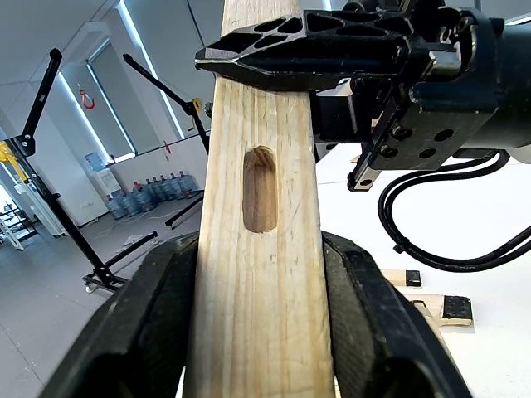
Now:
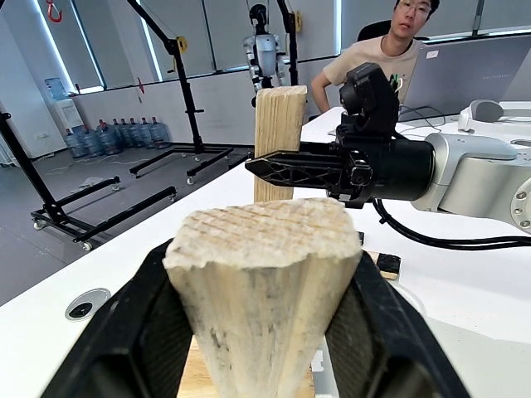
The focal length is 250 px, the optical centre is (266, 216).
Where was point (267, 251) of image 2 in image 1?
moved
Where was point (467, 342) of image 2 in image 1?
out of view
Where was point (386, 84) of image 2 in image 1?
moved
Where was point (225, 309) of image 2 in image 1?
moved
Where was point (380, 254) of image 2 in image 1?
[445, 297]
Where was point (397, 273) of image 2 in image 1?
[470, 319]
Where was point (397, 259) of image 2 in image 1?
[466, 301]
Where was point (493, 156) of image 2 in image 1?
out of view
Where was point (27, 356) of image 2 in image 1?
out of view
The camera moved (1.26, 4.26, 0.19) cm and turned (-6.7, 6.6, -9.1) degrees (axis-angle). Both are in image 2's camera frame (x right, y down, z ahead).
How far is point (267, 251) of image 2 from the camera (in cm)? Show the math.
Same point in image 1: it moved, so can't triangulate
Estimated depth ≈ 6.1 cm
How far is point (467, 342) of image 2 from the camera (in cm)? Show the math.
Same point in image 1: out of view, so can't triangulate
Estimated depth ≈ 25.7 cm
